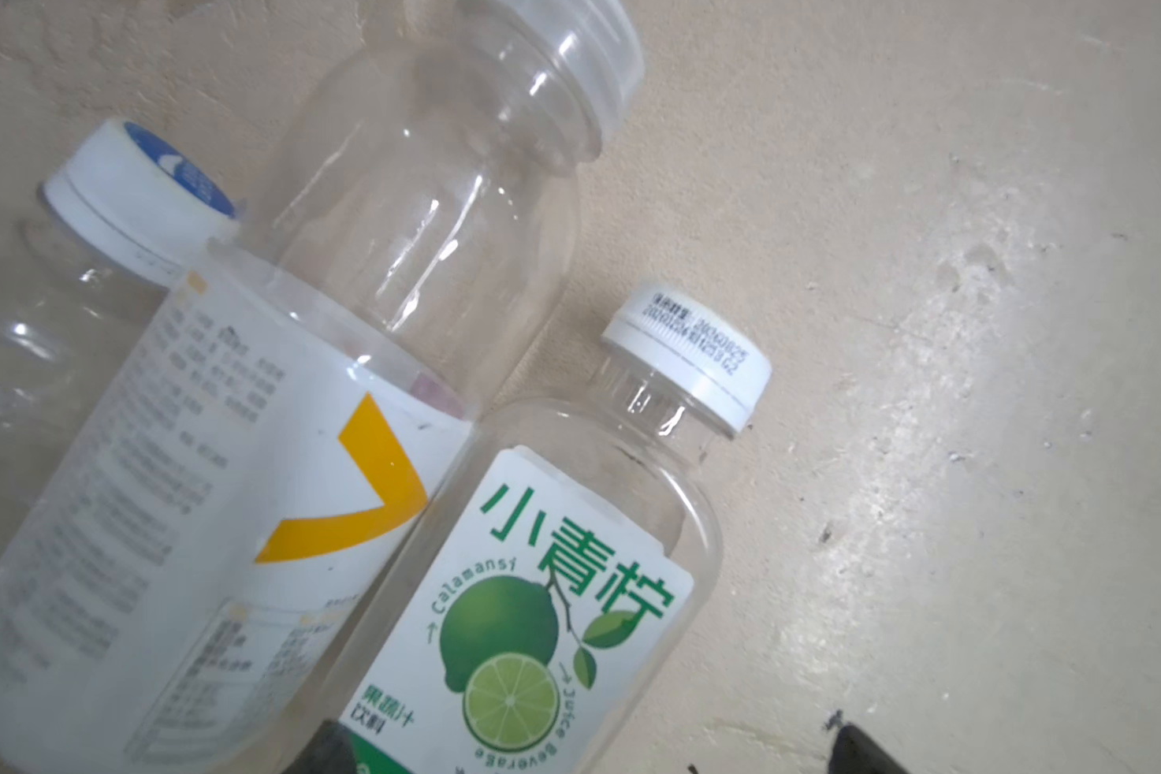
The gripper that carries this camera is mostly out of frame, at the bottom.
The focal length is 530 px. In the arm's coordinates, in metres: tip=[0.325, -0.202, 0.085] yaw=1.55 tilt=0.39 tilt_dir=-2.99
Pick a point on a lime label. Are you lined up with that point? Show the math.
Lime label: at (560, 614)
Where the gripper would land: (606, 670)
Error right in the image ≈ -0.011 m
Error up in the image ≈ 0.013 m
Image right, in the arm's axes = (cos(yaw), sin(yaw)) = (cos(1.55), sin(1.55)) = (0.021, 1.000)
Image up, in the arm's axes = (-sin(yaw), cos(yaw)) = (-1.000, 0.021)
Move = error right × image right + error up × image up = -0.011 × (0.021, 1.000) + 0.013 × (-1.000, 0.021) = (-0.013, -0.011) m
Target = tip + move = (0.325, -0.202) + (-0.013, -0.011) = (0.312, -0.213) m
Distance to move = √((-0.013)² + (-0.011)²) = 0.017 m
Lined up (within 0.02 m)? 0.017 < 0.02, so yes
